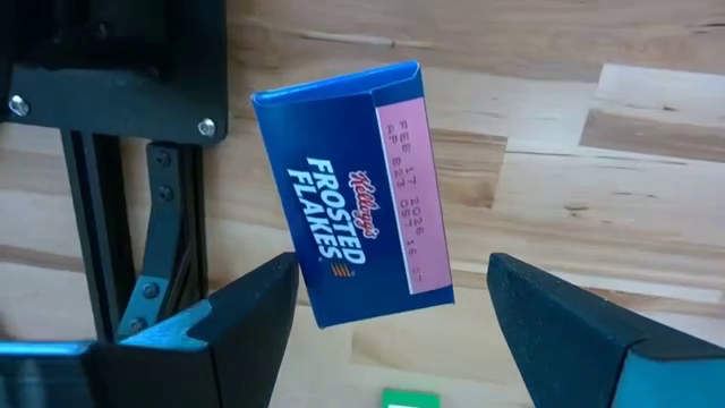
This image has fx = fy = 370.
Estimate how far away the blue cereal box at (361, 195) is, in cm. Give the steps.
Actual size ≈ 3.9 cm
Endpoints: (284, 210), (436, 181)
Size in pixels = sqrt((436 - 284)^2 + (210 - 181)^2) = 155 px
Depth = focal length * actual size / size in pixels = 370 * 3.9 / 155 = 9.3 cm
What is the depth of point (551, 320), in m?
0.077
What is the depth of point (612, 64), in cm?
18.8
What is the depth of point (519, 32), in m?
0.187
